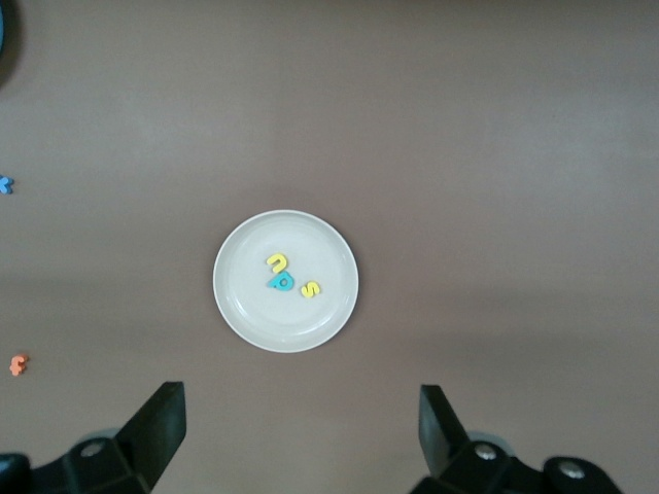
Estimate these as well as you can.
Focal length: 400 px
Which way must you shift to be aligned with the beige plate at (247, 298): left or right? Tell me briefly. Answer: Left.
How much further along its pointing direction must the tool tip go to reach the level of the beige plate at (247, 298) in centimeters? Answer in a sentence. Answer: It's 39.6 centimetres.
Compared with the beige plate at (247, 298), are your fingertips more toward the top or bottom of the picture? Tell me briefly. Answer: The fingertips are nearer the bottom of the picture than the beige plate at (247, 298).
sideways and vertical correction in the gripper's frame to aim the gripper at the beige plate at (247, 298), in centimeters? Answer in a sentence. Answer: Move 10.5 centimetres left and 5.7 centimetres down.
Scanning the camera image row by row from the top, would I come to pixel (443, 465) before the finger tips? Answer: No.
